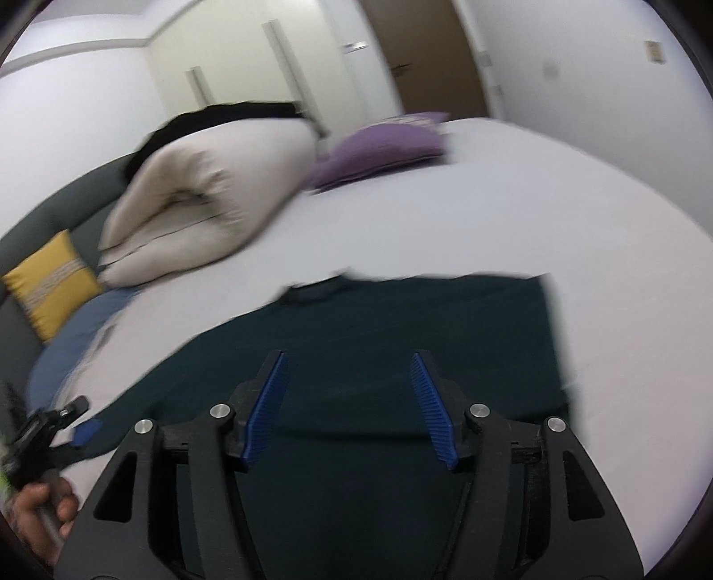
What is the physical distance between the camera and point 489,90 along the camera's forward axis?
1756mm

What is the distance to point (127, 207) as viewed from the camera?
0.641 m

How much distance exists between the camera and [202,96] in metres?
1.686

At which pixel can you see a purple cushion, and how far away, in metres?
(383, 147), 0.665 metres

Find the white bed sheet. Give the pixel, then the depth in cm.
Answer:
(557, 201), 35.7 cm

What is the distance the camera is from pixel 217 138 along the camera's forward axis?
1.879 ft

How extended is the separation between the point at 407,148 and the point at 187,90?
2.295m

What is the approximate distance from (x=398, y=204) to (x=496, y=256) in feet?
0.866

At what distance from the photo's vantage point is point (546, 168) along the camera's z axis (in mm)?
455

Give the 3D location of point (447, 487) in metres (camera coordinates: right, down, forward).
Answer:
(0.070, 0.147, 0.154)

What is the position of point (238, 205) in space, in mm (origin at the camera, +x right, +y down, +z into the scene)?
(-263, -189, 575)

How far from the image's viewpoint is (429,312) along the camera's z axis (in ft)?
0.923

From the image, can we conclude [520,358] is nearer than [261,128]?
Yes

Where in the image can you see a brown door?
(424, 49)

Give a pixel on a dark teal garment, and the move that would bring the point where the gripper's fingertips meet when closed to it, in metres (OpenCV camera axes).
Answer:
(401, 339), offset (0.048, 0.014, 0.135)

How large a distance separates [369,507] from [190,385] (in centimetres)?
28.3

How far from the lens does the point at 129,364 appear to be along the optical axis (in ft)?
1.418

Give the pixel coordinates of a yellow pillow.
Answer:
(49, 281)

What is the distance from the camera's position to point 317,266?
1.496 ft

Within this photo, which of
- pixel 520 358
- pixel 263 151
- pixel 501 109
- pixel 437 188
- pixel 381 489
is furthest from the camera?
pixel 501 109

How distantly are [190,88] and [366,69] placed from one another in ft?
5.032

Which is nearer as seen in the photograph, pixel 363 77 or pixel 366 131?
pixel 366 131

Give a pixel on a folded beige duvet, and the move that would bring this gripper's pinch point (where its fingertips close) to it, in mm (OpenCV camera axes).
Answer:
[201,188], offset (-373, -283, 442)
